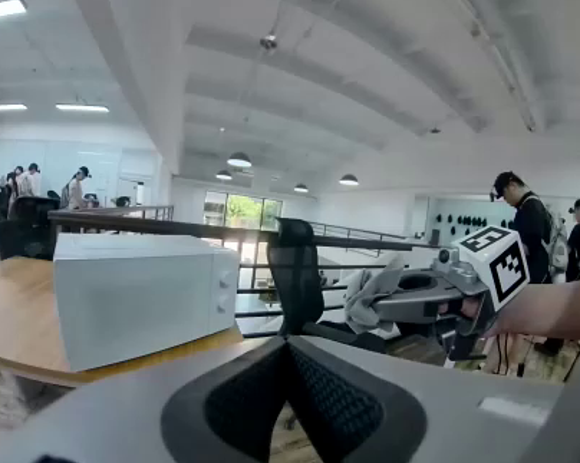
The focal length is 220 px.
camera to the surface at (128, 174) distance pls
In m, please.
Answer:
4.611 metres.
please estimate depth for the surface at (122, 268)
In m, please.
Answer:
0.373 metres.
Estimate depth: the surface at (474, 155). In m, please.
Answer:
3.980 metres.
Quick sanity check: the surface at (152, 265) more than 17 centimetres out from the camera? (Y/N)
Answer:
Y.
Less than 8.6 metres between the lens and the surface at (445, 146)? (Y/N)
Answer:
Y.
